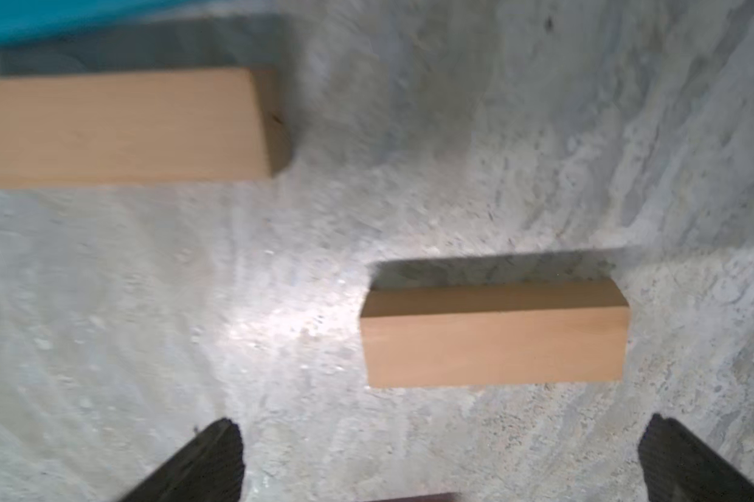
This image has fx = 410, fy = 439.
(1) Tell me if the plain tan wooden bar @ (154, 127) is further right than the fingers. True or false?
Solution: false
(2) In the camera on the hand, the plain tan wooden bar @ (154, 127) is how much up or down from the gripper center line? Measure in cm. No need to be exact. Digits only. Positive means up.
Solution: +7
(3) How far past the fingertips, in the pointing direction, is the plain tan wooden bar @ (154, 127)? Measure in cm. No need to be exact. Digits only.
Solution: 3
